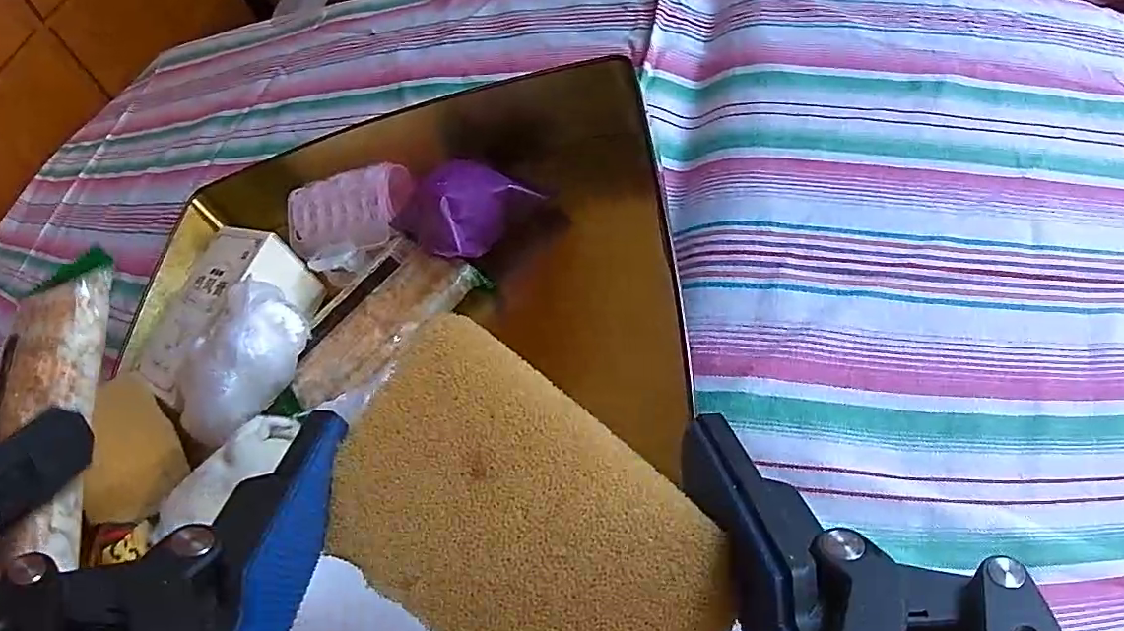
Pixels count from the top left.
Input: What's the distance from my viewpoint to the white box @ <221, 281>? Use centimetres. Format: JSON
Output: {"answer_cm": 27.3}
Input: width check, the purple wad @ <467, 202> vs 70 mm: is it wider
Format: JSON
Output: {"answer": false}
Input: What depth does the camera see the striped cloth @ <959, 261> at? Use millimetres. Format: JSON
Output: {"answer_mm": 201}
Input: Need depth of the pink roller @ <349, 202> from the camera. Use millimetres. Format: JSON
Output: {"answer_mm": 300}
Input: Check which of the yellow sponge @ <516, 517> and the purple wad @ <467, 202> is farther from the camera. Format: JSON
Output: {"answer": "purple wad"}
